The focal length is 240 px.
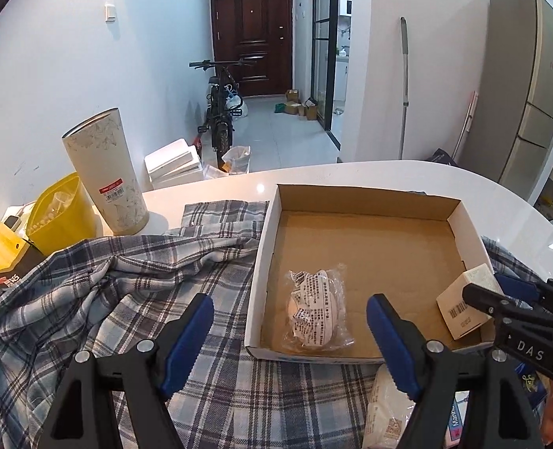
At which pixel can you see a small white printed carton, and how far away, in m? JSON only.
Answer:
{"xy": [465, 309], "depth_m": 0.154}

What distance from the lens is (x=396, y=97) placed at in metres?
1.171

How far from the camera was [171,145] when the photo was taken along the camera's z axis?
1.182 metres

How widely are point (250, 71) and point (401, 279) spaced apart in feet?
12.920

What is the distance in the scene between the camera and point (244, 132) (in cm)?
245.4

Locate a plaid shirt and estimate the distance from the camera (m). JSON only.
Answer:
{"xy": [112, 281], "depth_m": 0.206}

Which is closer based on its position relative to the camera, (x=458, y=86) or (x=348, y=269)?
(x=348, y=269)

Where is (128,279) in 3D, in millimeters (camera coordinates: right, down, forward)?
(-154, 55, 214)

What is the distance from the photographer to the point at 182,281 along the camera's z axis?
240mm

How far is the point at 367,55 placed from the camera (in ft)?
3.399

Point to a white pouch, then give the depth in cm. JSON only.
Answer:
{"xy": [385, 420], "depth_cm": 11.3}

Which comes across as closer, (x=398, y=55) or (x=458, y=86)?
(x=398, y=55)

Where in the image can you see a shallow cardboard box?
(268, 241)

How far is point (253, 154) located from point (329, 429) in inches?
82.28

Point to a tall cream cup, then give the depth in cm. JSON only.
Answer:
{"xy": [106, 175], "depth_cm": 23.5}

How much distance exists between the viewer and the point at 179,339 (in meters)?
0.075

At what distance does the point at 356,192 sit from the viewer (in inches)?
10.52

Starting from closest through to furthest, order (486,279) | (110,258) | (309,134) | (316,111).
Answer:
(486,279)
(110,258)
(309,134)
(316,111)

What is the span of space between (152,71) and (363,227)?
1579 millimetres

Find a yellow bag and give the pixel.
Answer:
(59, 217)

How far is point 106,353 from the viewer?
0.539 ft

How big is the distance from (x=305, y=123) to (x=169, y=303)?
8.852ft

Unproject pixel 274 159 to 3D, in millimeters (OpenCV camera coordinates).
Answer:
(-20, -538, 1973)
